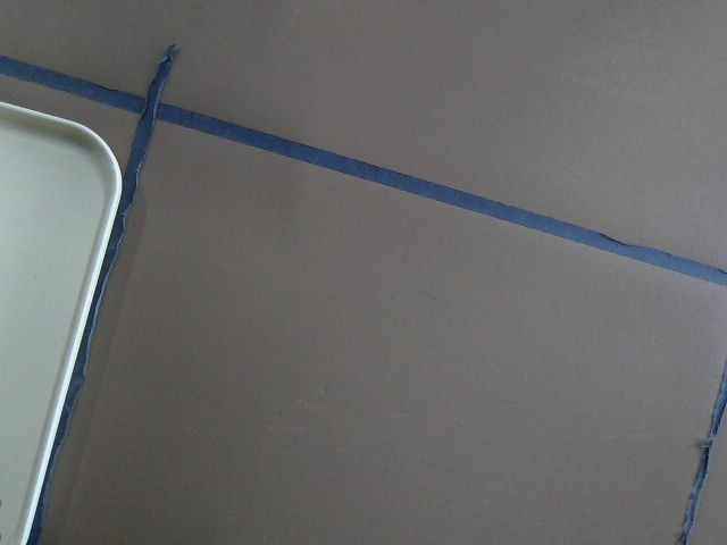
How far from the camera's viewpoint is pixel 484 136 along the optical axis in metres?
0.331

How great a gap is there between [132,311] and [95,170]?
0.275 ft

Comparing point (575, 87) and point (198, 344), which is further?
point (575, 87)

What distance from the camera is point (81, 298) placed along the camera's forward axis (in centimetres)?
30.3

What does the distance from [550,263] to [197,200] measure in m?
0.222

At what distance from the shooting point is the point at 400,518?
33.0 cm

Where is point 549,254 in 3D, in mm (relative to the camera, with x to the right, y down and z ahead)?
(118, -13, 337)

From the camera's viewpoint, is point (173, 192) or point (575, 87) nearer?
point (173, 192)

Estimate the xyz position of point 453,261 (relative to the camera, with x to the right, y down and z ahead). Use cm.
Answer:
(5.6, -0.9, 33.1)

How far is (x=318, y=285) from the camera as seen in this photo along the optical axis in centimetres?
32.2

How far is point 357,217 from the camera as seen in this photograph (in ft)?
1.061

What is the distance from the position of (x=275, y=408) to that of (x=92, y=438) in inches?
4.22

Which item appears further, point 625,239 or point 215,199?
point 625,239

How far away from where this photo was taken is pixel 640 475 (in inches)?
13.67

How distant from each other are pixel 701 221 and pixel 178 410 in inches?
13.94

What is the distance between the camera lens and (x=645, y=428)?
0.347 m

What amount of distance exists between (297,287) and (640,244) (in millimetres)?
223

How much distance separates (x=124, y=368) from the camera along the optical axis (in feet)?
1.019

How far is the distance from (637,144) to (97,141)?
0.331m

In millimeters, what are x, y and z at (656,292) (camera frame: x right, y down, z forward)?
(191, 11, 346)

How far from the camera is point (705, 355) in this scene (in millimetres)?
351
